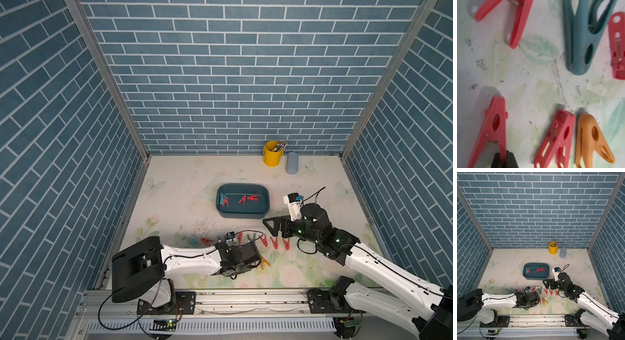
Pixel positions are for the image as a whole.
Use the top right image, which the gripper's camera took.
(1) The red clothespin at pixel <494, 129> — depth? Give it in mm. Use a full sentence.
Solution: The estimated depth of the red clothespin at pixel <494, 129> from the camera is 76 mm.
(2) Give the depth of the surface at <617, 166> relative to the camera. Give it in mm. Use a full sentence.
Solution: The surface at <617, 166> sits 183 mm from the camera.
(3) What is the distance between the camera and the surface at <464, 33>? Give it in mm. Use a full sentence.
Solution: The surface at <464, 33> lies at roughly 63 mm from the camera.
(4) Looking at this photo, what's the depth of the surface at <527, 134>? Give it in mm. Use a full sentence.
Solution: The camera depth at the surface at <527, 134> is 100 mm.
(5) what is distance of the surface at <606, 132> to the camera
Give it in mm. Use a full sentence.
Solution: The range from the camera to the surface at <606, 132> is 155 mm.
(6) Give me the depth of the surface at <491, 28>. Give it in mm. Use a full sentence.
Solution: The depth of the surface at <491, 28> is 71 mm.
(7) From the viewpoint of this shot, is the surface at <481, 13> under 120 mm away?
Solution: yes
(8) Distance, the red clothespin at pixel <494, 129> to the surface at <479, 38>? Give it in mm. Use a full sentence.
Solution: Measured in 3D, the distance from the red clothespin at pixel <494, 129> to the surface at <479, 38> is 58 mm.
